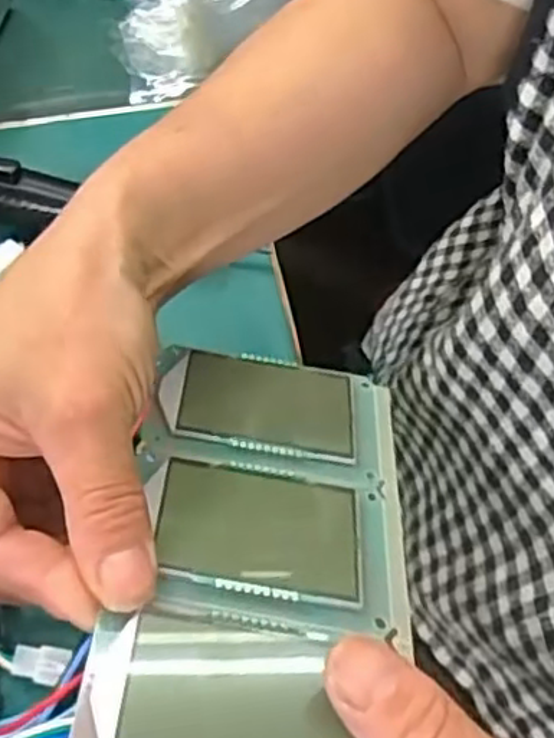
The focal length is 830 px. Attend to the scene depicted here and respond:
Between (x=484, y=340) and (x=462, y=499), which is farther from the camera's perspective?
(x=462, y=499)

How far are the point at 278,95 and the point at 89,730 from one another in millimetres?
198

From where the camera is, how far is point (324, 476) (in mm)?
264

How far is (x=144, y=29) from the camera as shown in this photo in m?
0.57

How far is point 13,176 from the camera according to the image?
48.4 centimetres

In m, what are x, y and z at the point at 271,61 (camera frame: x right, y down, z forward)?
(-0.002, -0.111, 0.286)

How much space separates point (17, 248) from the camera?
0.47 m

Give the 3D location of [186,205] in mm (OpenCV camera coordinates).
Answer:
(-29, -52, 254)

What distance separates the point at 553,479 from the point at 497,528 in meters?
0.05

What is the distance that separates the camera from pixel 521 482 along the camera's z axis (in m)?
0.30

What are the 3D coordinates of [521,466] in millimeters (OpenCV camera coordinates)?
(81, 30, 297)

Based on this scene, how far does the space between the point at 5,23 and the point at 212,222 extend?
1.357 feet

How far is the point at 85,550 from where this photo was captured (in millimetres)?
216

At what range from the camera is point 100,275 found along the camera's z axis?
224mm

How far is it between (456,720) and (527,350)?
0.11 m

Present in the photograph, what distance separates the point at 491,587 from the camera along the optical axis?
33.0 cm

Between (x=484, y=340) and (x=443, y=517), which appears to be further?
(x=443, y=517)

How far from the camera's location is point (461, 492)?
13.81 inches

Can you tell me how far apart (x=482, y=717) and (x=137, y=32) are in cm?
47.1

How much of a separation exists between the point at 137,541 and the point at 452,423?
0.15 m
